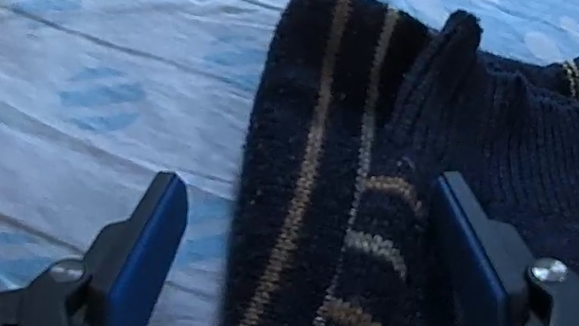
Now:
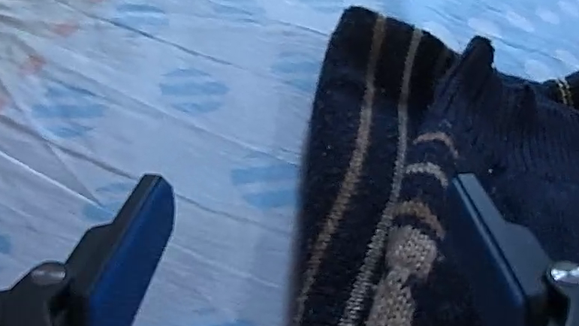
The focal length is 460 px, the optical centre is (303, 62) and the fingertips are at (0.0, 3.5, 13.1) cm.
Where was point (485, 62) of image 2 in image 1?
[468, 48]
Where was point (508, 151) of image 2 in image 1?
[492, 172]
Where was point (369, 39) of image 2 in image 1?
[327, 25]
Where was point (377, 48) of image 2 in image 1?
[337, 37]
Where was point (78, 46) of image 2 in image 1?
out of view
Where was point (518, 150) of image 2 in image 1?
[505, 169]
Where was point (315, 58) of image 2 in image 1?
[260, 44]
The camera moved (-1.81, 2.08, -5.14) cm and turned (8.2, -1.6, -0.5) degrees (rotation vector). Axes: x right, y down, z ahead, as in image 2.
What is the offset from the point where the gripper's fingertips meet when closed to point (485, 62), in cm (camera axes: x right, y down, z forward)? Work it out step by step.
Match in image 1: (468, 48)
Lens distortion: small
Corrected for the turn = (468, 48) rotated by (-8.2, 1.6, 0.5) degrees = (484, 116)
Disparity in y = 116 - 62 = 54 px
Pixels from centre = 116 - 62 = 54 px
Depth = (focal length * move down - pixels from centre * move ahead) / disparity = (460 * 2.08 - 54 * (-5.14)) / 54 = (956.8 - (-277.56)) / 54 = 1234.36 / 54 = 22.9 cm
Right of the camera ≈ 9.6 cm
Down from the camera ≈ 0.0 cm
From the fingertips = (right, down, depth) - fingertips = (9.6, 0.0, 22.9) - (0.0, 3.5, 13.1) = (9.6, -3.5, 9.8) cm
Between the fingers? no
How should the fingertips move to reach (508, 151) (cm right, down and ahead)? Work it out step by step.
Match in image 1: (492, 172)
Lens distortion: noticeable, but triangulation still works here
Corrected for the turn = (492, 172) rotated by (-8.2, 1.6, 0.5) degrees = (515, 248)
Disparity in y = 248 - 151 = 97 px
Pixels from centre = 248 - 62 = 186 px
Depth = (focal length * move down - pixels from centre * move ahead) / disparity = (460 * 2.08 - 186 * (-5.14)) / 97 = (956.8 - (-956.04)) / 97 = 1912.84 / 97 = 19.7 cm
Right of the camera ≈ 9.6 cm
Down from the camera ≈ 4.2 cm
From the fingertips = (right, down, depth) - fingertips = (9.6, 4.2, 19.7) - (0.0, 3.5, 13.1) = (9.6, 0.7, 6.6) cm
Between the fingers? no
